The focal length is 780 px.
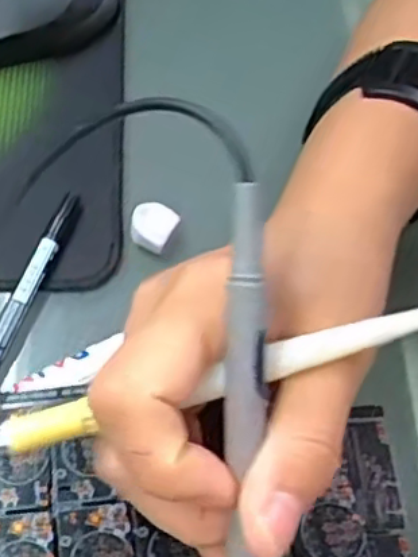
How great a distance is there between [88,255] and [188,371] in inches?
6.42

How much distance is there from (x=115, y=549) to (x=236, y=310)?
3.78 inches

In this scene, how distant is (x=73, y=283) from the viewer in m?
0.333

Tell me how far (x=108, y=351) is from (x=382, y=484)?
108 mm

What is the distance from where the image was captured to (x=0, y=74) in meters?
0.389

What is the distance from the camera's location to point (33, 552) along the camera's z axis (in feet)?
0.776

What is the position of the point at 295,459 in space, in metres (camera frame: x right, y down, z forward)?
(0.021, 0.045, 0.196)

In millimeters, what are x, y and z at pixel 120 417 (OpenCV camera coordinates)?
(-21, 33, 181)

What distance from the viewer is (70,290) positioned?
1.088 feet

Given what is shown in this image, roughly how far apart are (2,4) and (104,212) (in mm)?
119

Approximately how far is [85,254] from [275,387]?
0.155 metres

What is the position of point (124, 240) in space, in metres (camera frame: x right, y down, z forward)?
(-0.038, -0.017, 0.345)

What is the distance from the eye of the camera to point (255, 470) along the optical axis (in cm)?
19.4

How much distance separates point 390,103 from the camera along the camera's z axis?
295 millimetres

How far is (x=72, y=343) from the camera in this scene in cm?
32.2

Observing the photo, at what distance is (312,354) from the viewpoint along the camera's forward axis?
0.697ft

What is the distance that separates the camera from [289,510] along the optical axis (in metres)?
0.190
